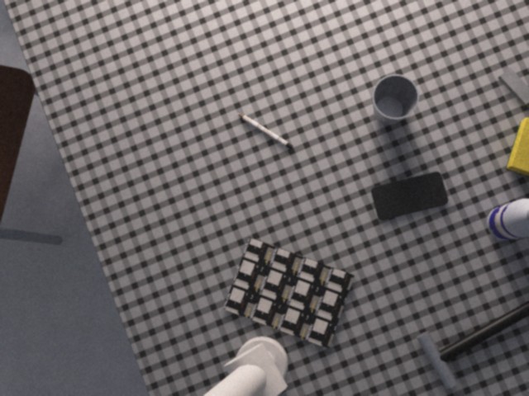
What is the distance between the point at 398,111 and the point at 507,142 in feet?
0.74

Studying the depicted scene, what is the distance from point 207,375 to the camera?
4.256ft

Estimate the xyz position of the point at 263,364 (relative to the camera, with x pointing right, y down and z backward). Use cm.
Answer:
(-0.2, 28.4, -110.1)

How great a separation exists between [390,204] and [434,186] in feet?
0.31

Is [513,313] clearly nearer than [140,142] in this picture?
Yes

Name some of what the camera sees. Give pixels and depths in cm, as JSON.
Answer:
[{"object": "hammer", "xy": [466, 342], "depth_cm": 124.7}, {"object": "pencil", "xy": [266, 131], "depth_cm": 133.8}]

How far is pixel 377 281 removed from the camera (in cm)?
129.7

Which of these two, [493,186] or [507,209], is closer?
[507,209]

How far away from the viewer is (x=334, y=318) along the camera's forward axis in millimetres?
1285

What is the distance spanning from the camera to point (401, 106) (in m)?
1.33

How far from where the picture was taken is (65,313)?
6.523 feet

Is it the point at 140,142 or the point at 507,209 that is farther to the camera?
the point at 140,142

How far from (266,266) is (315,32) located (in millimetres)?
503

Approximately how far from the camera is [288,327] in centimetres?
128.9

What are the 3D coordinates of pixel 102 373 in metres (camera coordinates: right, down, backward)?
(-0.493, 0.533, -1.960)

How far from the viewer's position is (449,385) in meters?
1.24

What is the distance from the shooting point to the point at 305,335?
1.28 meters

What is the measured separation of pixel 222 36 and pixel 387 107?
379mm
